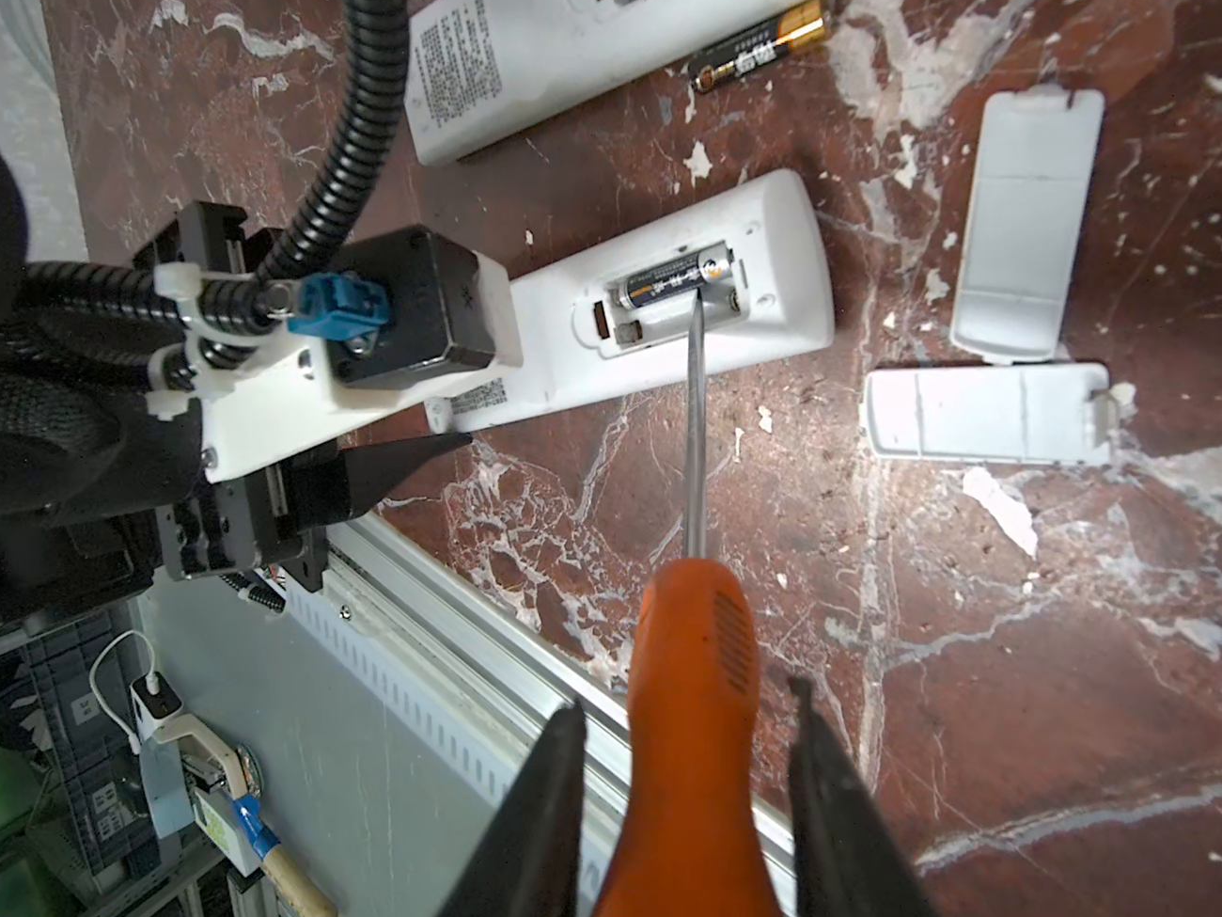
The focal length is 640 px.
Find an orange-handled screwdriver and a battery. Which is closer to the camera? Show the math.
Orange-handled screwdriver: pixel (687, 870), depth ≈ 6.8 cm
Battery: pixel (781, 35), depth ≈ 17.3 cm
Depths: 6.8 < 17.3
Closer: orange-handled screwdriver
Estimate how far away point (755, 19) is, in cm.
17.6
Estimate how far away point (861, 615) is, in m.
0.211
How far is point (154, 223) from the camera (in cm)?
45.5
